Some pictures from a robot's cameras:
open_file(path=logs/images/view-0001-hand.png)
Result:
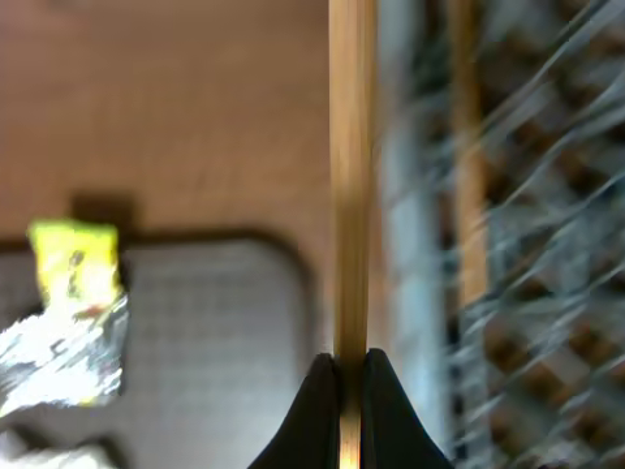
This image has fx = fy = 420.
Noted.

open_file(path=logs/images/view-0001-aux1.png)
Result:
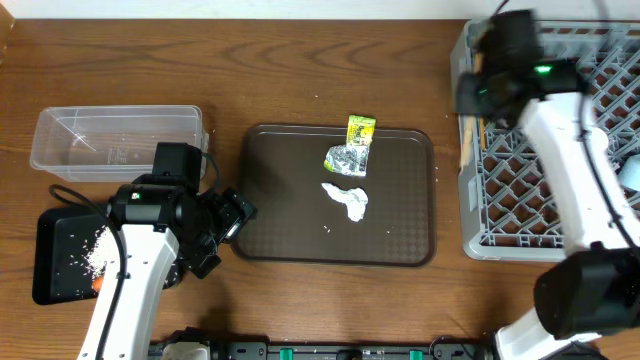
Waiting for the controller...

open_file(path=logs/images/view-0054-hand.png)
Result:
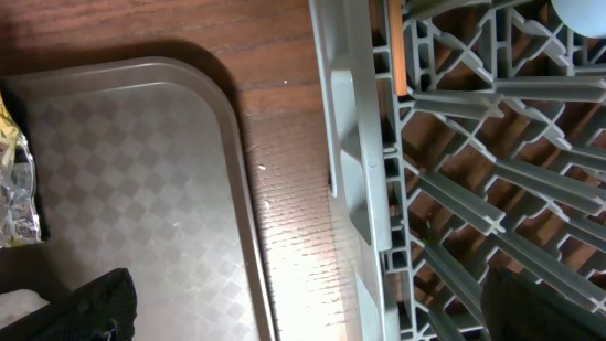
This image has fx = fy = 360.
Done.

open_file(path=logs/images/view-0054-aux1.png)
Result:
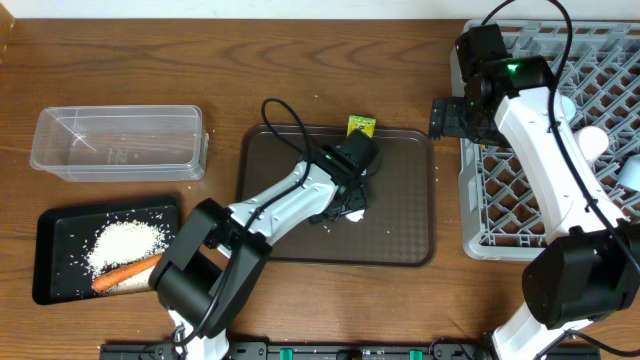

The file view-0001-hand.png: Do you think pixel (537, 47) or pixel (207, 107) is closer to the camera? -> pixel (537, 47)
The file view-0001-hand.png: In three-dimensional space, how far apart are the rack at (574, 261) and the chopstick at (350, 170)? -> 233 mm
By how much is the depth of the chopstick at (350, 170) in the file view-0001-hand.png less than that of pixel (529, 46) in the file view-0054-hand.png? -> 144 mm
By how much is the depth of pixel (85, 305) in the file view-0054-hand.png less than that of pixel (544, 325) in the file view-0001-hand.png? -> 179 mm
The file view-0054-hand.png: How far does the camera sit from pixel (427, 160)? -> 246 mm
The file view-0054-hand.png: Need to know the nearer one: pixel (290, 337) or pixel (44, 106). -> pixel (44, 106)
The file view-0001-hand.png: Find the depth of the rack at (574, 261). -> 248 mm
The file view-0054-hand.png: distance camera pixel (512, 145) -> 242 mm
